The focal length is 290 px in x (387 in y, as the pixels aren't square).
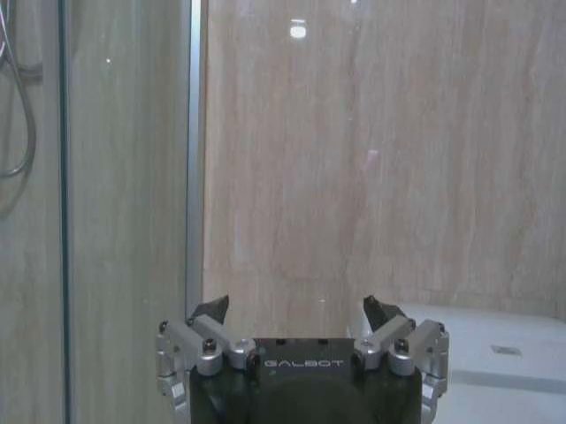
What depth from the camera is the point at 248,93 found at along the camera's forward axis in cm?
67.0

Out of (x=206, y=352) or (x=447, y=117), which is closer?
(x=206, y=352)

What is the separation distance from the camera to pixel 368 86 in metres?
0.661

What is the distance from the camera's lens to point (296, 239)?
677mm

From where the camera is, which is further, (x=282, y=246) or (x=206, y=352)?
(x=282, y=246)

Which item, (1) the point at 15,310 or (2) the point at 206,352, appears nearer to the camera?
(2) the point at 206,352

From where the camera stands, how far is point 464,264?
0.669 metres

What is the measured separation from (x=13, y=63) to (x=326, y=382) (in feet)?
3.000

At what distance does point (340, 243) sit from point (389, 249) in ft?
0.386

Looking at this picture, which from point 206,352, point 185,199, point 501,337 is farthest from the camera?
point 185,199

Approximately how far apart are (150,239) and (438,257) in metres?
0.628

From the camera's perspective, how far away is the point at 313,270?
677 millimetres

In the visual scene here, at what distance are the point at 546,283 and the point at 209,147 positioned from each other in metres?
0.816

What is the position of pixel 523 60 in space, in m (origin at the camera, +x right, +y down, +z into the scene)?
(0.539, -0.274, 0.643)

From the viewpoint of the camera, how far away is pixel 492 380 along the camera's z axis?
0.379 meters

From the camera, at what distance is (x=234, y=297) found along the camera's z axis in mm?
680

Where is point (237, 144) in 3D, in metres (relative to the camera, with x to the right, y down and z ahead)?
(-0.113, -0.134, 0.674)

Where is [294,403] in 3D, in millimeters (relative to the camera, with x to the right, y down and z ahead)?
(4, 51, 106)

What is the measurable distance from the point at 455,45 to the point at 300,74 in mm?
359

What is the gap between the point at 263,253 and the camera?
679 millimetres

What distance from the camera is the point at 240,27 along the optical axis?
665 millimetres

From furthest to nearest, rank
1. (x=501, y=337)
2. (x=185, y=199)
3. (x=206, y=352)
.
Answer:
(x=185, y=199) → (x=501, y=337) → (x=206, y=352)

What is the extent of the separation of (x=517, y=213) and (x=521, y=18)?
0.329 metres
